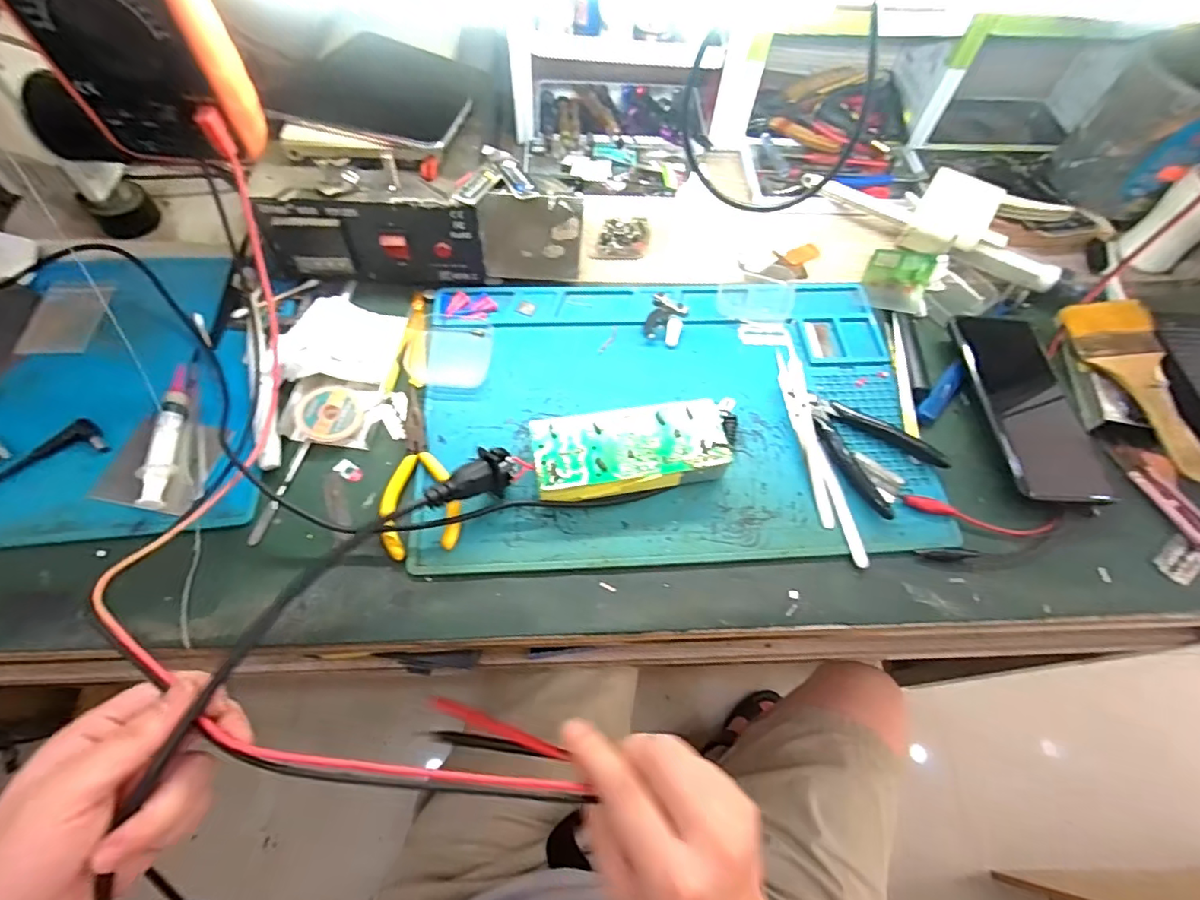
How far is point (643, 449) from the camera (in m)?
0.370
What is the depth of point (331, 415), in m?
0.387
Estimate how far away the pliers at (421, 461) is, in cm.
38.0
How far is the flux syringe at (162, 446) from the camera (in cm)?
37.6
